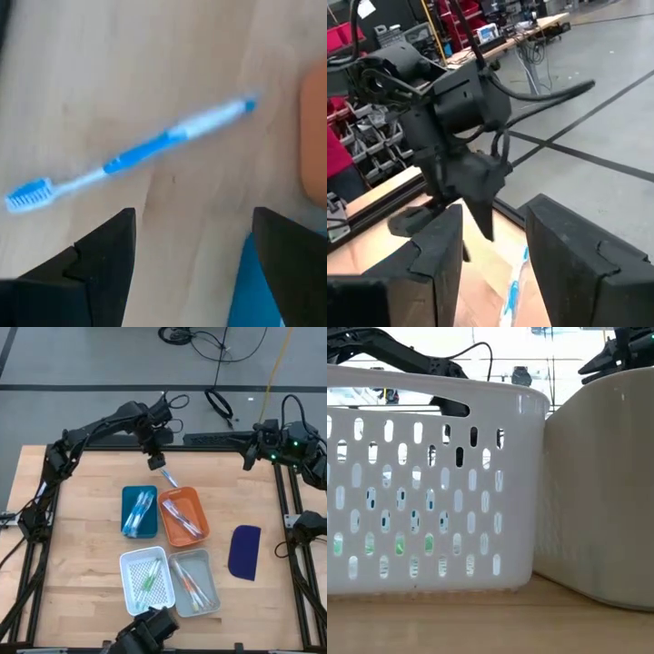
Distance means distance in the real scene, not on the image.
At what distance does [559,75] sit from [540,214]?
3871mm

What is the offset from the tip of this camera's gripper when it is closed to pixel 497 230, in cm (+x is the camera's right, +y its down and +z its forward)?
(1.1, 10.9, 46.1)

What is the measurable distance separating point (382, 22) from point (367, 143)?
3215mm

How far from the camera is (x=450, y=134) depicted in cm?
34.9

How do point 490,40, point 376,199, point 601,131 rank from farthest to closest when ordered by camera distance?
point 490,40 > point 601,131 > point 376,199

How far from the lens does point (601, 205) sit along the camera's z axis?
171.3 centimetres

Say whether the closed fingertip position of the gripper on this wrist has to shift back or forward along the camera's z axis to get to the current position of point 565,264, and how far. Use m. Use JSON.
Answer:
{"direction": "back", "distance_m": 0.036}

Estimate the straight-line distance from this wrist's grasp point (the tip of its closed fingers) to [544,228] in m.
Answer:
0.028

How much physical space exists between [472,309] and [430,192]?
205mm

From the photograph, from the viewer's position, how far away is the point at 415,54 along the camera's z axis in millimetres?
348

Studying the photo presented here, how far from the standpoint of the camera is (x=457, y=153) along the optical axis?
0.361 metres

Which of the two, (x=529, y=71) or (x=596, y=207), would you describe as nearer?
(x=596, y=207)

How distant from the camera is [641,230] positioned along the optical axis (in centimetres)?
150.4

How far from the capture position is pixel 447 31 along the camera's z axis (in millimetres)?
4757

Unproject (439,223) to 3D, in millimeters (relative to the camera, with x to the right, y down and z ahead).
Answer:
(-16, 18, 88)

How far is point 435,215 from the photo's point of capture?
347mm

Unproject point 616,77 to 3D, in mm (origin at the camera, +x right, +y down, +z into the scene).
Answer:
(1277, -877, 3138)

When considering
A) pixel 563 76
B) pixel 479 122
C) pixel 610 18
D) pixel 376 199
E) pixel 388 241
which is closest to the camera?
pixel 479 122

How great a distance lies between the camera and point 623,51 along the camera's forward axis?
3.698 m

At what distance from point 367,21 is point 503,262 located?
197.25 inches

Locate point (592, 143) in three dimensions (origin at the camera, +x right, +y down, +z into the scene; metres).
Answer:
(0.755, -0.152, 2.273)

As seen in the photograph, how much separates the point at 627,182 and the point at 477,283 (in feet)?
5.137

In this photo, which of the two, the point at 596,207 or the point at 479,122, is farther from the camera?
the point at 596,207

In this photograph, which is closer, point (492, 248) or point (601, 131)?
point (492, 248)

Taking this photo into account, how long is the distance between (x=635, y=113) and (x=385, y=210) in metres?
2.273

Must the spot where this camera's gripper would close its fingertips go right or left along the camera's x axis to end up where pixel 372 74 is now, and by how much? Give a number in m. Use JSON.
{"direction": "left", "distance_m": 0.130}

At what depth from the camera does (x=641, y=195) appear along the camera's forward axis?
5.552 ft
